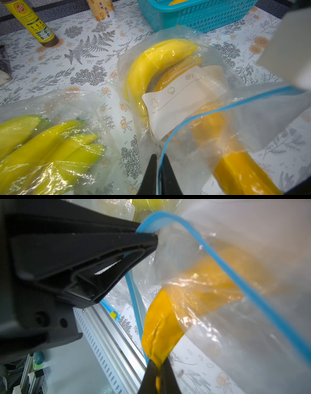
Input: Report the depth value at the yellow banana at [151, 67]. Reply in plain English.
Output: About 17.0cm from the camera.
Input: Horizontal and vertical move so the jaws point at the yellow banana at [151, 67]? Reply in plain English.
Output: 0.9cm to the left and 4.9cm up.
